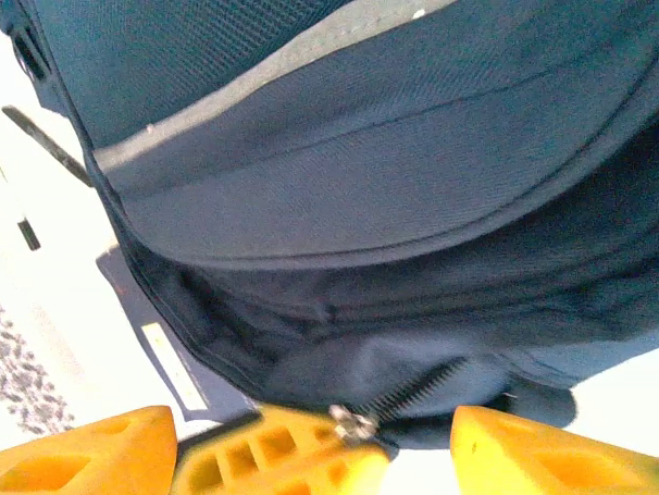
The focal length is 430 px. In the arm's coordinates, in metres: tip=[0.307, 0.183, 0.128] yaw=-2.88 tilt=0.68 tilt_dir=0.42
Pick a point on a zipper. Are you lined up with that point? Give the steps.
Zipper: pixel (419, 386)
Spot straight below the gripper: (396, 338)
Error right in the image ≈ 0.009 m
Error up in the image ≈ -0.013 m
Image right, in the arm's axes = (cos(yaw), sin(yaw)) = (cos(-2.88), sin(-2.88)) = (-0.966, -0.259)
Image up, in the arm's axes = (-sin(yaw), cos(yaw)) = (0.259, -0.966)
Move = error right × image right + error up × image up = 0.009 × (-0.966, -0.259) + (-0.013) × (0.259, -0.966) = (-0.012, 0.010) m
Target = tip + move = (0.307, 0.183) + (-0.012, 0.010) = (0.295, 0.193) m
Length of the move = √((-0.012)² + 0.010²) = 0.016 m
Lined up (within 0.02 m)? 0.016 < 0.02, so yes
